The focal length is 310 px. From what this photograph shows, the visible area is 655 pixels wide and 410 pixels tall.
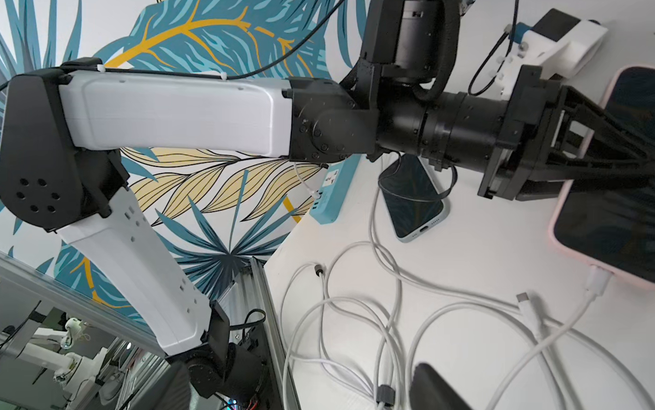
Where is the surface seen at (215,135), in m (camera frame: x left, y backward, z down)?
(0.094, -0.253, -0.054)

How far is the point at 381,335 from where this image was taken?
36.3 centimetres

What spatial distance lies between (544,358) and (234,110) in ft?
0.98

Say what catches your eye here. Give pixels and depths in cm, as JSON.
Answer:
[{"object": "phone", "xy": [631, 236], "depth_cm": 21.6}, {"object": "spare connector", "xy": [526, 300], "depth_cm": 27.9}]

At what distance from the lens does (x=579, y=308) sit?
0.831ft

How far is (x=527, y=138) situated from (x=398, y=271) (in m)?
0.23

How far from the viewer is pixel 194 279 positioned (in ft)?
2.37

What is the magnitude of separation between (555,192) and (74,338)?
1.39 m

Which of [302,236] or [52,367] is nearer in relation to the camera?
[302,236]

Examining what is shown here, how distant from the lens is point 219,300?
2.440 ft

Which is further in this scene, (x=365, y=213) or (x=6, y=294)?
(x=6, y=294)

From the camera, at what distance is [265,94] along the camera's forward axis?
0.24 m

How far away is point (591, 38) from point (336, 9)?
1.450 ft

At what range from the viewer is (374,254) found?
43.5cm

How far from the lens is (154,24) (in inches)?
20.99

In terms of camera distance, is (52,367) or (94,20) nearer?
(94,20)

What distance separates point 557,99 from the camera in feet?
0.69

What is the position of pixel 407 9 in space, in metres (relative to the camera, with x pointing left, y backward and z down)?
(-0.047, -0.193, -0.110)
